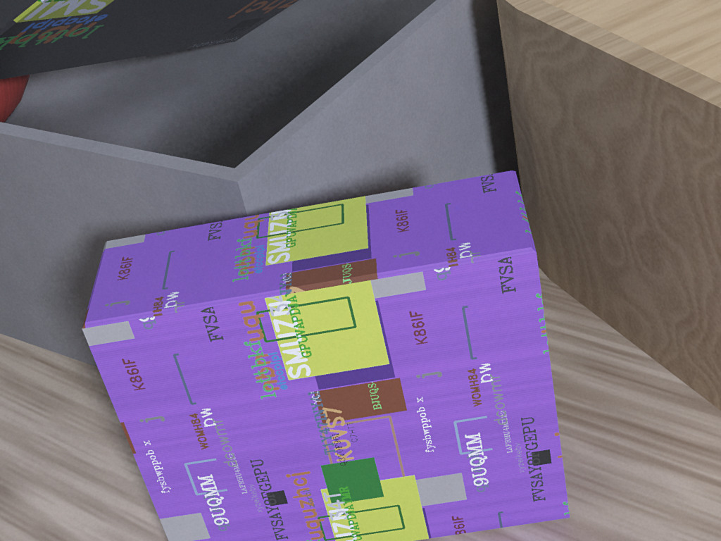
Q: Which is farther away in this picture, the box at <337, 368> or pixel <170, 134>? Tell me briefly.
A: Pixel <170, 134> is deeper.
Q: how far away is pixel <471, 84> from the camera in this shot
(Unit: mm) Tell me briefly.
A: Close to 323 millimeters.
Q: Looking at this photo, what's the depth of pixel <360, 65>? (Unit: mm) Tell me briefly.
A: 286 millimeters or so.
